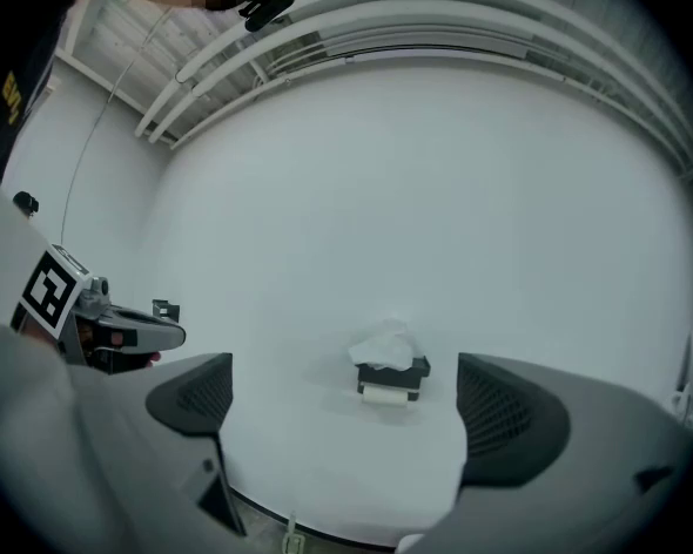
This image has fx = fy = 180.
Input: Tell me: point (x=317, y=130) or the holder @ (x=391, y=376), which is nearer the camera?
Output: the holder @ (x=391, y=376)
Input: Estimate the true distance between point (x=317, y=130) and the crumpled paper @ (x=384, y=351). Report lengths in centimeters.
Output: 85.8 centimeters
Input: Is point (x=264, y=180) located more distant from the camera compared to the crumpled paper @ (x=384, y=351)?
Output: yes
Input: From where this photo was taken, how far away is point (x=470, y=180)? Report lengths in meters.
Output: 0.442 meters
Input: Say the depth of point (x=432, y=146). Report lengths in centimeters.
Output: 48.6 centimeters
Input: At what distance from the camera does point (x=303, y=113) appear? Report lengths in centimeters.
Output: 67.3 centimeters
